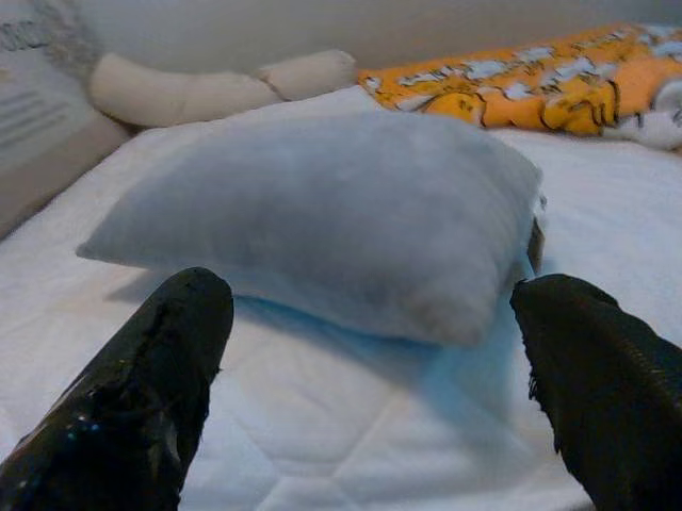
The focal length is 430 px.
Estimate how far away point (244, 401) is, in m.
0.328
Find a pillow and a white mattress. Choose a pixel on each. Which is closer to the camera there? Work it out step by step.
Pillow: pixel (377, 223), depth ≈ 27.0 cm
White mattress: pixel (330, 419), depth ≈ 30.8 cm
Depths: 27.0 < 30.8
Closer to the camera: pillow
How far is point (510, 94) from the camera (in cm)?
76.7
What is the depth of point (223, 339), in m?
0.096
